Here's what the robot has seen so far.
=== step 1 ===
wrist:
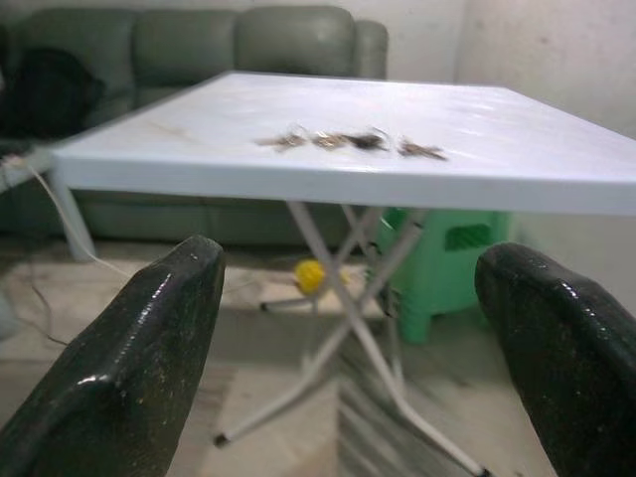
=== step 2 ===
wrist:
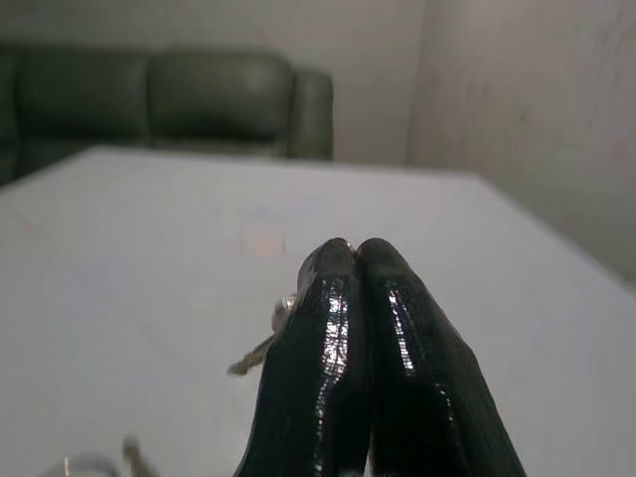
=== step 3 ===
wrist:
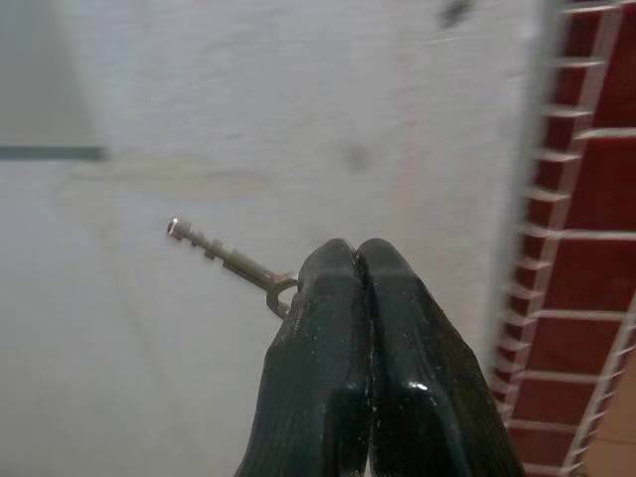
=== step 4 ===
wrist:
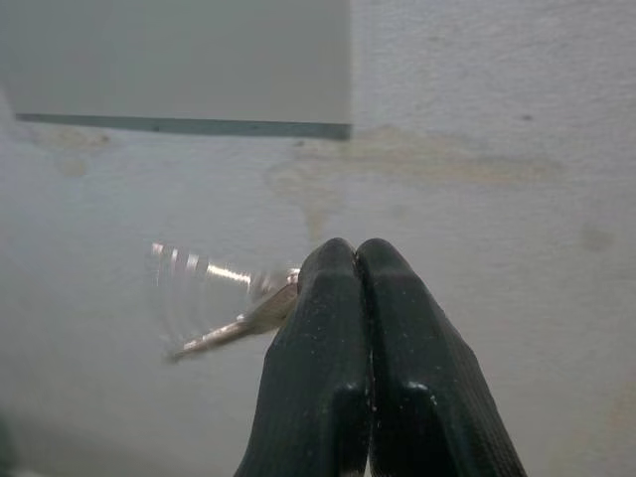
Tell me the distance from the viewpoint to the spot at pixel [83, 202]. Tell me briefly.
It's 34.7 cm away.
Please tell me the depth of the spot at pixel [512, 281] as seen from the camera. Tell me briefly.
It's roughly 25.5 cm from the lens.
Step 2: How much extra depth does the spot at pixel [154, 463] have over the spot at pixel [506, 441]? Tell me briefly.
The spot at pixel [154, 463] is 14.1 cm farther back.
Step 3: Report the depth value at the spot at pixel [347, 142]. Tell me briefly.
It's 23.3 cm away.
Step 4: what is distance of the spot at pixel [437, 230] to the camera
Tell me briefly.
25.4 cm.
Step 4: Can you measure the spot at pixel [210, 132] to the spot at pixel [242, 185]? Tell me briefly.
About 4.1 cm.
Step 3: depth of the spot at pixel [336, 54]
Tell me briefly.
Depth: 20.9 cm.
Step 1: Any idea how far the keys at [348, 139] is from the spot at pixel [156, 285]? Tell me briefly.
roughly 49.6 cm
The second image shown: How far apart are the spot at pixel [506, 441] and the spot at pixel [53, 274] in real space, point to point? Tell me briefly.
I get 40.6 cm.
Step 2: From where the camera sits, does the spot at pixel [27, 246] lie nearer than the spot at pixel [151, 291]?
no
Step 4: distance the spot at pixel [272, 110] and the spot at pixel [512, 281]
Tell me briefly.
Somewhere around 18.5 cm.
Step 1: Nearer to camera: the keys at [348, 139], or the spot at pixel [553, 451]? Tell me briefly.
the spot at pixel [553, 451]
